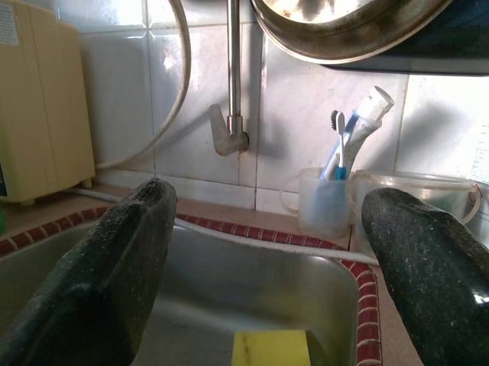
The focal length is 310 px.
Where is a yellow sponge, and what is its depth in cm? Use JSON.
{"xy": [270, 347], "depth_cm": 38.1}
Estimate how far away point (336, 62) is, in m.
0.367
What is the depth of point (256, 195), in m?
0.484
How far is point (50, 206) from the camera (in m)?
0.475
